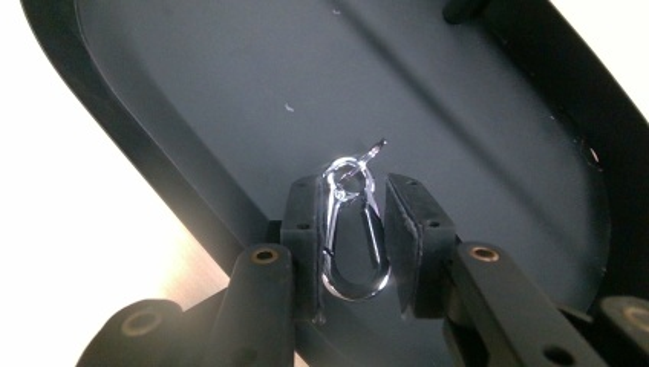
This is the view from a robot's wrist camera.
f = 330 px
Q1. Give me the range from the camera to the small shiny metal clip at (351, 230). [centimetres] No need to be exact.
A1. 15 cm

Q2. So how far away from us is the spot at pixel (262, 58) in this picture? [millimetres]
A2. 149 mm

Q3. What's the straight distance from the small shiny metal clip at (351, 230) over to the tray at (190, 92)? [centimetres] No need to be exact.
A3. 10 cm

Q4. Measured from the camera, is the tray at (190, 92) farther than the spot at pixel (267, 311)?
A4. yes

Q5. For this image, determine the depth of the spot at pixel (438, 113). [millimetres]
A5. 149 mm

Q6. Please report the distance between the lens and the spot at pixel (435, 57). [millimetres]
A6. 149 mm

